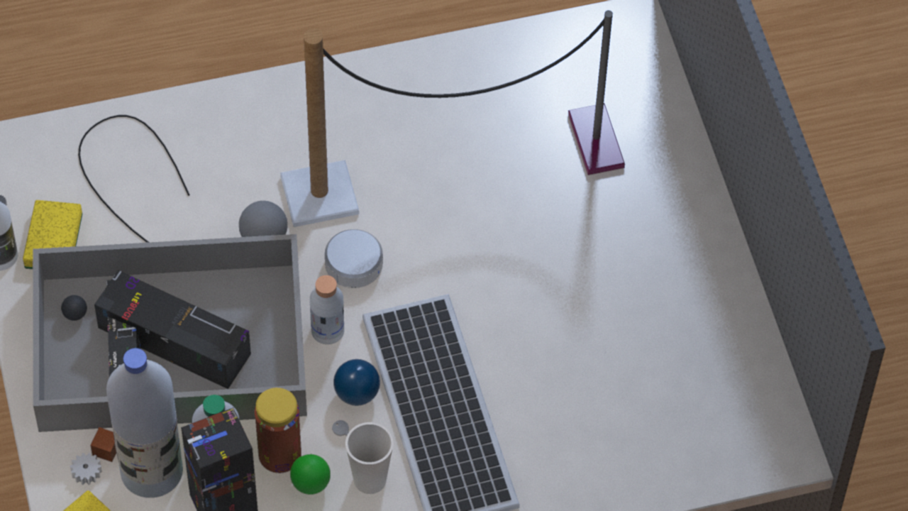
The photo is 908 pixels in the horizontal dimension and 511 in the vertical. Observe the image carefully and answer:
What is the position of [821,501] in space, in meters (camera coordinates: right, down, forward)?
(0.529, 0.353, 4.260)

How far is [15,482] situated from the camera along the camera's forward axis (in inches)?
193.15

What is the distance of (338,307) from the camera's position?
4204mm

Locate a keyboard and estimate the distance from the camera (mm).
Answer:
(440, 408), 4205 mm

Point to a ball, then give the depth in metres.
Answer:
(74,307), 4.257 metres

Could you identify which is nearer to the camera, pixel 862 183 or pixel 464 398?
pixel 464 398

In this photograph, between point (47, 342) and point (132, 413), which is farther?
point (47, 342)

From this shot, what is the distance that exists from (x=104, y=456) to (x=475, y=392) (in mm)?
532

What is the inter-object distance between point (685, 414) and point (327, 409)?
510 millimetres

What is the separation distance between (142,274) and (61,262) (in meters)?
0.12

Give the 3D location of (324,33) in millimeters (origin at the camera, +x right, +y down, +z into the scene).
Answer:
(-236, -406, 5410)

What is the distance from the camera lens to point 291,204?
4385 millimetres

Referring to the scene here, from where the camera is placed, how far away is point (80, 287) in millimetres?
4316

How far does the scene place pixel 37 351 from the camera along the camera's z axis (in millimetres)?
4174

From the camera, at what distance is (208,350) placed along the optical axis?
13.732 feet

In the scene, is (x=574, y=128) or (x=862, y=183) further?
(x=862, y=183)

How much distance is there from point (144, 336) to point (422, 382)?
1.319 ft

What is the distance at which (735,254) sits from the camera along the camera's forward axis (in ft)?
14.33

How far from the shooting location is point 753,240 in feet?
14.23
